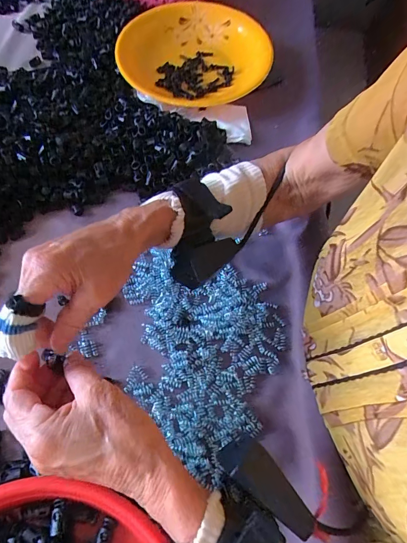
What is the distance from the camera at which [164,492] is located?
19.2 cm

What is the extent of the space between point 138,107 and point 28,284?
400mm

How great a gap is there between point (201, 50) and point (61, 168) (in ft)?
1.19

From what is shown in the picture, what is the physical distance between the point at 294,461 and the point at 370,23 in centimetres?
172.2

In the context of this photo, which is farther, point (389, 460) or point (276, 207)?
point (276, 207)

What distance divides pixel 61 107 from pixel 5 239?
21.0 centimetres

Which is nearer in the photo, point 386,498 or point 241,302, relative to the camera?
point 386,498

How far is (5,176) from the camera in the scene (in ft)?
1.30

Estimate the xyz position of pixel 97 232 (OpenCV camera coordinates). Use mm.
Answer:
(-79, -28, 240)

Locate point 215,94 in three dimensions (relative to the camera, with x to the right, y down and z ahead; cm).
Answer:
(1.5, -28.1, 56.3)

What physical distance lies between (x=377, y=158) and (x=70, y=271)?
24.9 cm

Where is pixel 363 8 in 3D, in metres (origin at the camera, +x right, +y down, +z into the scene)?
(0.584, -0.985, 1.413)

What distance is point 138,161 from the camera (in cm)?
45.5

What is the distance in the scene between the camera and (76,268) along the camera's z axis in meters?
0.22

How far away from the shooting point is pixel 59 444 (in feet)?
0.61

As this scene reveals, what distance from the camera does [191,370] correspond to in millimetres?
352

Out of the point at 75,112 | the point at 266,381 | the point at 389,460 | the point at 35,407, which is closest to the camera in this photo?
the point at 35,407

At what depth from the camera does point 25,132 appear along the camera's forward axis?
1.384ft

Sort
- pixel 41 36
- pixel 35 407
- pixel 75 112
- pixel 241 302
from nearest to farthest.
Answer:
pixel 35 407 < pixel 241 302 < pixel 75 112 < pixel 41 36

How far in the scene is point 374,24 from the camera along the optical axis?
4.882 feet

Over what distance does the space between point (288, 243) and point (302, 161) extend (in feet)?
0.43

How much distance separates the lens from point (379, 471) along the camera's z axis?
0.763ft
